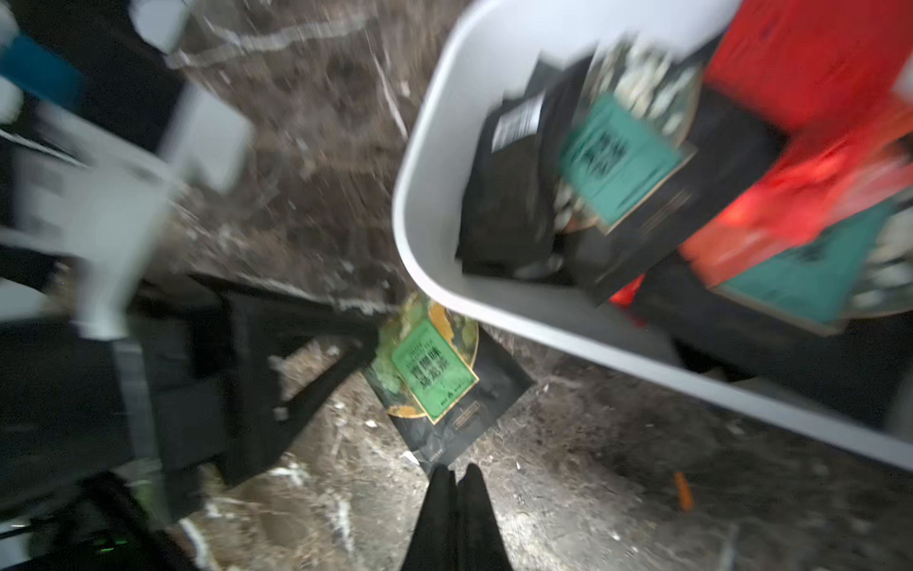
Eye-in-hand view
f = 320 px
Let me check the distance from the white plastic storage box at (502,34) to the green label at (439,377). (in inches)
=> 7.1 inches.
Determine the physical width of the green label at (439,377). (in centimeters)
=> 4.7 centimeters.
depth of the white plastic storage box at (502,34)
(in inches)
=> 6.7 inches.
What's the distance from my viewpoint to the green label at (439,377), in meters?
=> 0.193 meters.
